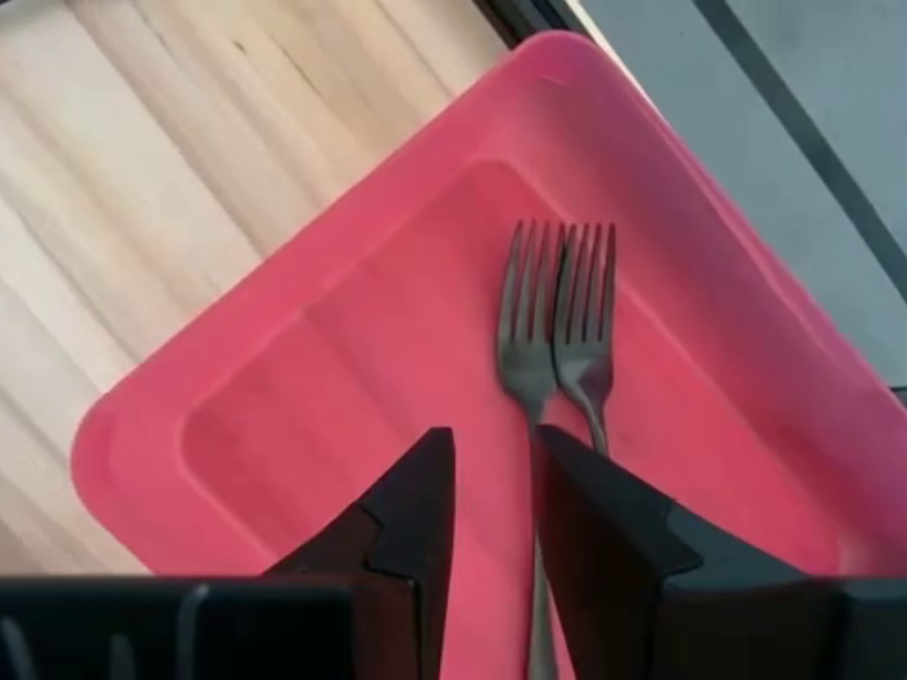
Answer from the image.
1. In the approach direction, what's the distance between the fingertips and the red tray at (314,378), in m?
0.103 metres
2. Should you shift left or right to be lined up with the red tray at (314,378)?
left
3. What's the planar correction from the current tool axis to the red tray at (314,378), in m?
0.056 metres left / 0.031 metres down
